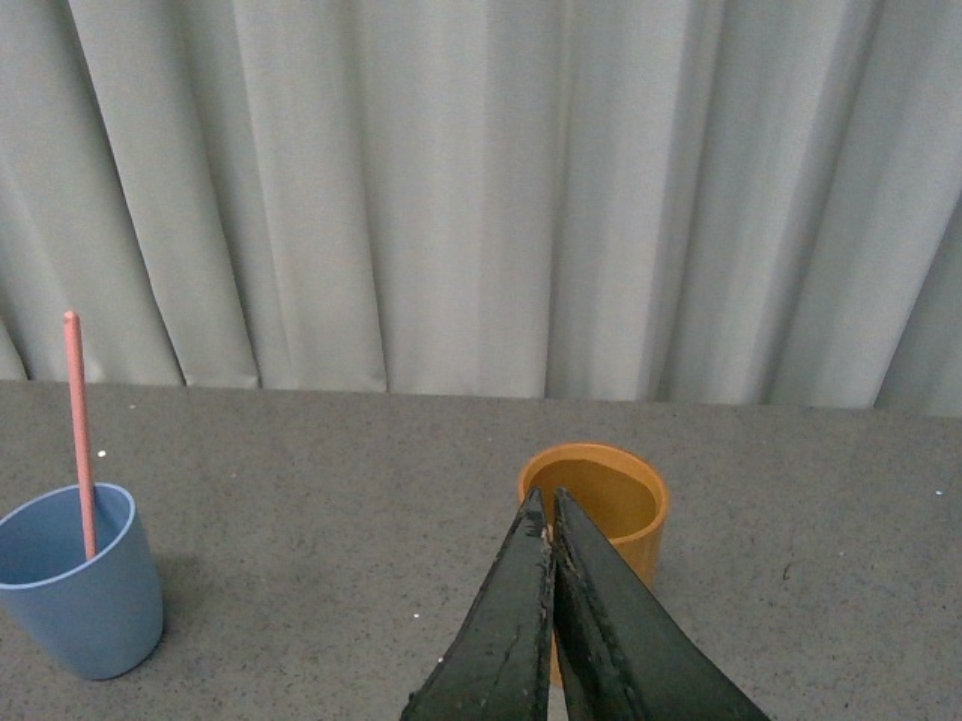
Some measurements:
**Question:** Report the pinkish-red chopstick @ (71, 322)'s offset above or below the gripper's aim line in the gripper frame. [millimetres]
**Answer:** Shift 86 millimetres down.

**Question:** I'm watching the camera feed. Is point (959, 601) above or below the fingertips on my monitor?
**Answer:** Point (959, 601) appears below the fingertips in the photo.

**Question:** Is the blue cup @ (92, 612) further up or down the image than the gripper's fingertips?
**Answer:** In the image, the blue cup @ (92, 612) appears further down.

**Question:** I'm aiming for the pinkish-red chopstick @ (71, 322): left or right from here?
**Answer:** Left, no doubt.

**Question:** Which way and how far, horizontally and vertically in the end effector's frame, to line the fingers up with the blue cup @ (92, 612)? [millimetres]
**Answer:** Move the gripper 229 millimetres to the left and 218 millimetres down.

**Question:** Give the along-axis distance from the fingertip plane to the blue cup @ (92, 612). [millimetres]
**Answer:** Something like 144 millimetres.

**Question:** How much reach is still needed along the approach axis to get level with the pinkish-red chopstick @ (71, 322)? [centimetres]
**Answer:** Roughly 24.8 centimetres ahead of the tips.

